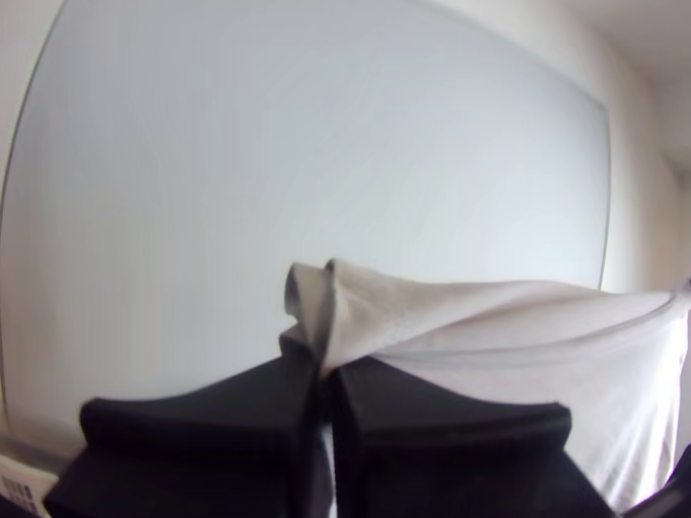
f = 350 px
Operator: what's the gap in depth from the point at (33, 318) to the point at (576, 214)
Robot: That's about 37.0 cm.
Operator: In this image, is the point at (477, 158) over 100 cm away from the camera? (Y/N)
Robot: N.
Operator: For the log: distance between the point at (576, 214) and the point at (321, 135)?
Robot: About 84.6 cm apart.
